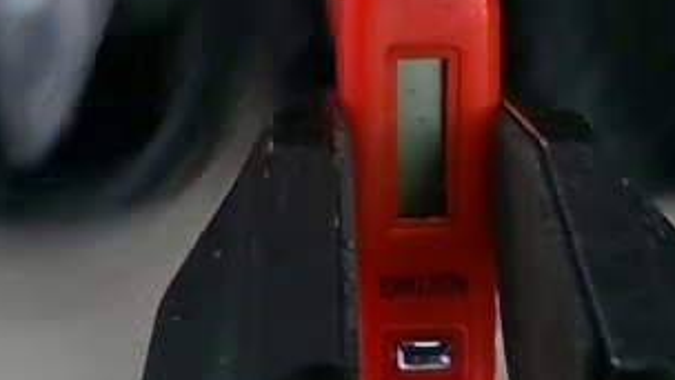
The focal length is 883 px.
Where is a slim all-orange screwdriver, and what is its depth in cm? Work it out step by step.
Pixel: (411, 47)
Edges: (337, 41), (501, 36)
Apparent size = sqrt((501 - 337)^2 + (41 - 36)^2) = 164 px
Real size ≈ 1.7 cm
Depth = focal length * real size / apparent size = 883 * 1.7 / 164 = 9.2 cm
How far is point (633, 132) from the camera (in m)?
0.144
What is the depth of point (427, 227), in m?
0.091
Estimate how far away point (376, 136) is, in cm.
9.0
